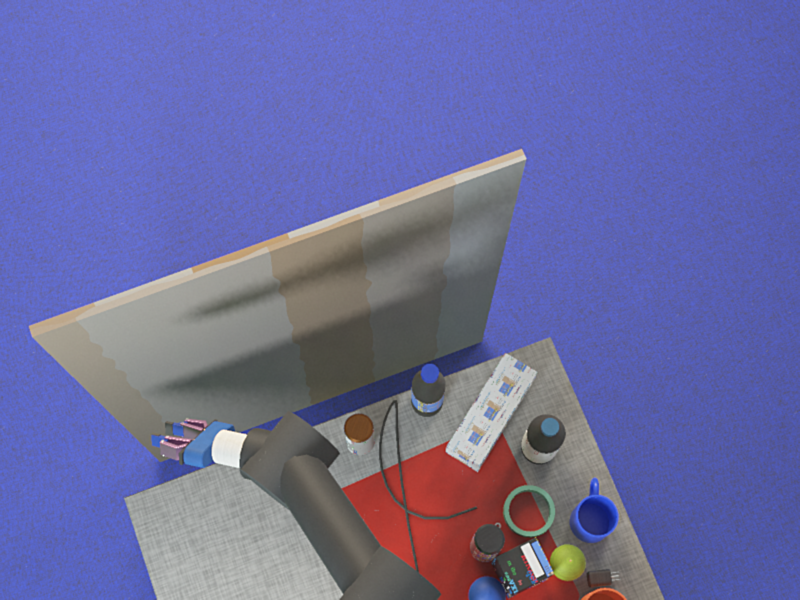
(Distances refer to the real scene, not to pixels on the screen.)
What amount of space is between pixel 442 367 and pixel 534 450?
1041 mm

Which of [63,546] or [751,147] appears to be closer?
[63,546]

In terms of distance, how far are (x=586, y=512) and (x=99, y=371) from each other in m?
0.93

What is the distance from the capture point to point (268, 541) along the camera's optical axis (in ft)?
7.79

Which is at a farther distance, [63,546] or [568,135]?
[568,135]

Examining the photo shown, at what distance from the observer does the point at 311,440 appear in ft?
6.70

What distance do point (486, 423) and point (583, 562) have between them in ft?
0.98

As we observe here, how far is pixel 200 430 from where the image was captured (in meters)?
2.15

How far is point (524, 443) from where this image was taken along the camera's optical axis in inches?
92.93

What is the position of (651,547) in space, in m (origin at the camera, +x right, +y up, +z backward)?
(0.618, -0.608, -3.210)

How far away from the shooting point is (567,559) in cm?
230.7

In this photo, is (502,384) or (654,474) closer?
(502,384)

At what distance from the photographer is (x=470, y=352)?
335.2 centimetres

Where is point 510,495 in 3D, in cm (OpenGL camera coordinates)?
(20.1, -35.5, -237.4)

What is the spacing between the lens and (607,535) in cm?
231.4

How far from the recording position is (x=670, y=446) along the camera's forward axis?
328.3 centimetres

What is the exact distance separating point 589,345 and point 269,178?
0.95 metres
